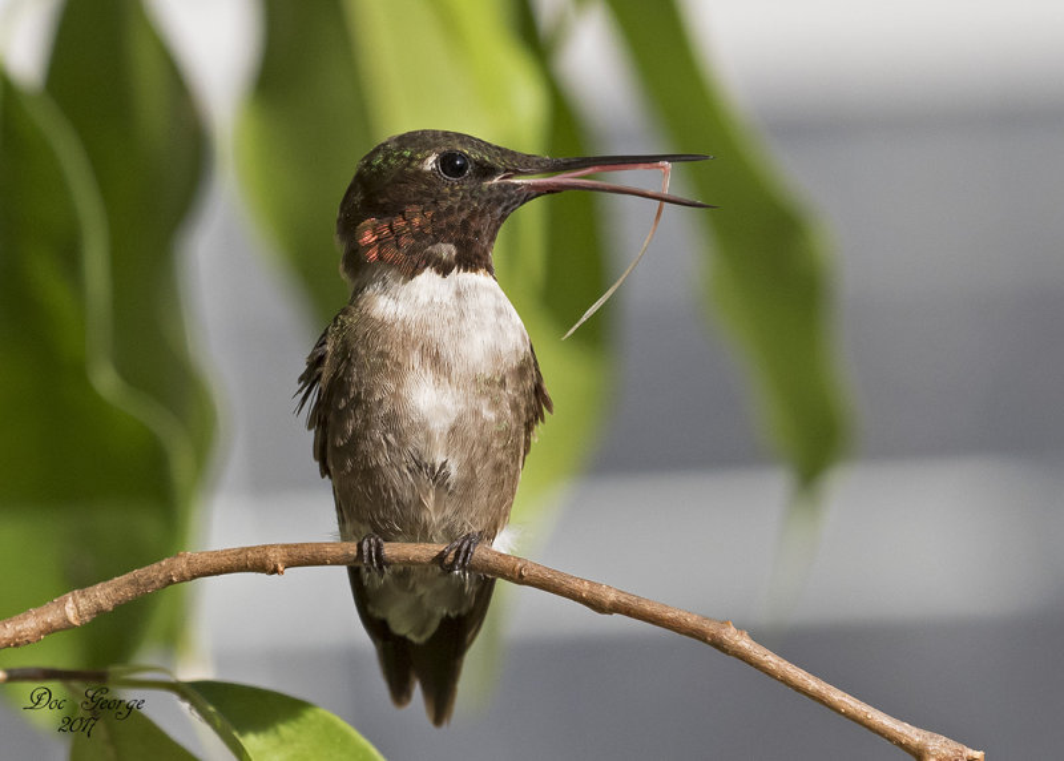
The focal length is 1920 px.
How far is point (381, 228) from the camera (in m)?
0.187
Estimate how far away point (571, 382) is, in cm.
24.8
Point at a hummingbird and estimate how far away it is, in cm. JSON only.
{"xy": [432, 386], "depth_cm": 19.3}
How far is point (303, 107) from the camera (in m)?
0.256
